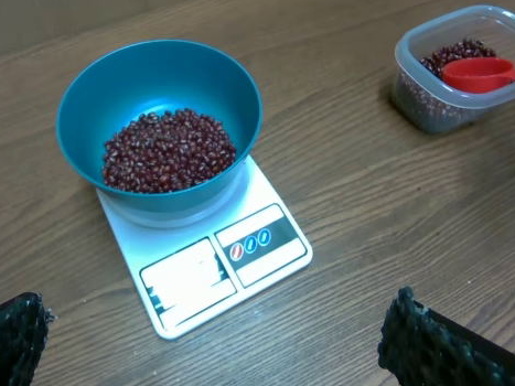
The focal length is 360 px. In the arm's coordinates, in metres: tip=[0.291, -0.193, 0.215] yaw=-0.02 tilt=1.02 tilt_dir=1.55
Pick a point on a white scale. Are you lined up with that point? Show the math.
White scale: pixel (208, 254)
Going straight down, the gripper lands at: (217, 380)
Gap right in the image: about -0.010 m
Gap up in the image: about 0.098 m
Image right, in the arm's axes = (cos(yaw), sin(yaw)) = (cos(-0.02), sin(-0.02)) = (1.000, -0.020)
Image up, in the arm's axes = (-sin(yaw), cos(yaw)) = (0.020, 1.000)
Move = gap right * image right + gap up * image up = -0.010 * (1.000, -0.020) + 0.098 * (0.020, 1.000) = (-0.008, 0.098) m
Goal = tip + move = (0.291, -0.193) + (-0.008, 0.098) = (0.283, -0.095) m
Length of the move = sqrt((-0.008)^2 + 0.098^2) = 0.098 m
Lined up (within 0.02 m)? 0.098 >= 0.02, so no
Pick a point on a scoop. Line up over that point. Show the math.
Scoop: pixel (475, 75)
Going straight down, the gripper lands at: (217, 380)
Gap right in the image: about 0.283 m
Gap up in the image: about 0.300 m
Image right, in the arm's axes = (cos(yaw), sin(yaw)) = (cos(-0.02), sin(-0.02)) = (1.000, -0.020)
Image up, in the arm's axes = (-sin(yaw), cos(yaw)) = (0.020, 1.000)
Move = gap right * image right + gap up * image up = 0.283 * (1.000, -0.020) + 0.300 * (0.020, 1.000) = (0.289, 0.294) m
Goal = tip + move = (0.291, -0.193) + (0.289, 0.294) = (0.580, 0.101) m
Length of the move = sqrt(0.289^2 + 0.294^2) = 0.412 m
Lined up already (within 0.02 m)? 0.412 >= 0.02, so no
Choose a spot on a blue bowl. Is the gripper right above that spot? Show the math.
Blue bowl: pixel (159, 76)
Going straight down, the gripper lands at: (217, 380)
Gap right in the image: about -0.063 m
Gap up in the image: about 0.263 m
Image right, in the arm's axes = (cos(yaw), sin(yaw)) = (cos(-0.02), sin(-0.02)) = (1.000, -0.020)
Image up, in the arm's axes = (-sin(yaw), cos(yaw)) = (0.020, 1.000)
Move = gap right * image right + gap up * image up = -0.063 * (1.000, -0.020) + 0.263 * (0.020, 1.000) = (-0.058, 0.264) m
Goal = tip + move = (0.291, -0.193) + (-0.058, 0.264) = (0.233, 0.071) m
Length of the move = sqrt((-0.058)^2 + 0.264^2) = 0.270 m
Lined up (within 0.02 m)? 0.270 >= 0.02, so no
